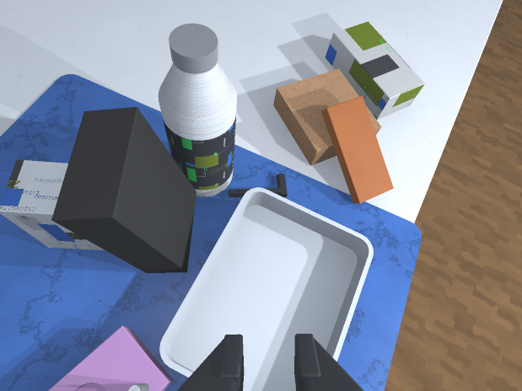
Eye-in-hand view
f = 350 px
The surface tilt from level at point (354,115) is 26 degrees.
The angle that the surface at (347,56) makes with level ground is 89 degrees.
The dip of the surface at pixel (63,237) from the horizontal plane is 90 degrees.
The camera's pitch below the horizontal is 63 degrees.
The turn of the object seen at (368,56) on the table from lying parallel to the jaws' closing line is 61 degrees.
